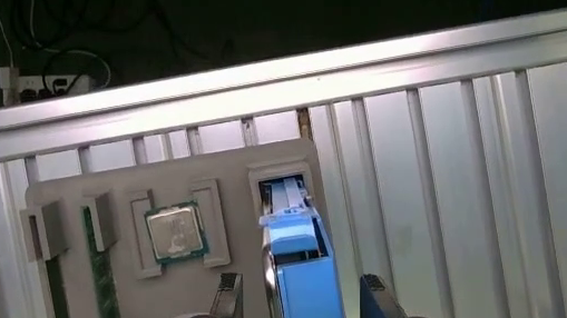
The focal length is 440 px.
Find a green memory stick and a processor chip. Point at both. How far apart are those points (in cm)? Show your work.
Green memory stick: pixel (106, 281), depth ≈ 29.5 cm
Processor chip: pixel (176, 231), depth ≈ 29.5 cm
Gap across the image ≈ 5.8 cm
Depth gap = 29.5 − 29.5 = 0.0 cm
Distance = √(gap across the image² + depth gap²) = √(5.8² + 0.0²) = 5.8 cm
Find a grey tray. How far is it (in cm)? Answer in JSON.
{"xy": [138, 186], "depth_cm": 30.6}
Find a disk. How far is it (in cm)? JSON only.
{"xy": [301, 274], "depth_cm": 15.6}
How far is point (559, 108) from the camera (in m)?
0.314
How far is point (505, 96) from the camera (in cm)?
31.4
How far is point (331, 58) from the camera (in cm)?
31.3
